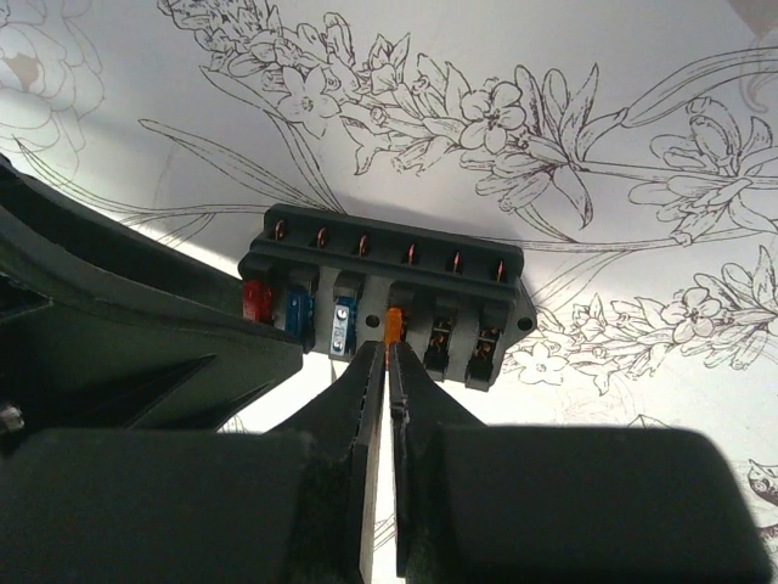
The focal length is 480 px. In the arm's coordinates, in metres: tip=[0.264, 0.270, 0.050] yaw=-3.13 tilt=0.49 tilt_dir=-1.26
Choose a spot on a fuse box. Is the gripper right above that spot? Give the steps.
Fuse box: pixel (389, 274)
Spot straight below the gripper: (383, 330)
Offset right in the picture ≈ 0.001 m
Offset up in the picture ≈ 0.020 m
Picture right, in the arm's axes = (cos(yaw), sin(yaw)) = (cos(-3.13), sin(-3.13)) = (-1.000, -0.012)
Picture up, in the arm's axes = (-sin(yaw), cos(yaw)) = (0.012, -1.000)
Move = offset right × picture right + offset up × picture up = 0.001 × (-1.000, -0.012) + 0.020 × (0.012, -1.000) = (-0.001, -0.020) m
New position = tip + move = (0.264, 0.270) + (-0.001, -0.020) = (0.263, 0.250) m
Distance to move = √((-0.001)² + (-0.020)²) = 0.02002 m
Lined up (within 0.02 m)? 0.02002 ≥ 0.02, so no
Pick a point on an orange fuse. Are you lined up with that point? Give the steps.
Orange fuse: pixel (392, 323)
Spot straight below the gripper: (383, 330)
Offset right in the picture ≈ 0.004 m
Offset up in the picture ≈ 0.007 m
Picture right, in the arm's axes = (cos(yaw), sin(yaw)) = (cos(-3.13), sin(-3.13)) = (-1.000, -0.012)
Picture up, in the arm's axes = (-sin(yaw), cos(yaw)) = (0.012, -1.000)
Move = offset right × picture right + offset up × picture up = 0.004 × (-1.000, -0.012) + 0.007 × (0.012, -1.000) = (-0.004, -0.007) m
New position = tip + move = (0.264, 0.270) + (-0.004, -0.007) = (0.260, 0.263) m
Distance to move = √((-0.004)² + (-0.007)²) = 0.008 m
Lined up (within 0.02 m)? 0.008 < 0.02, so yes
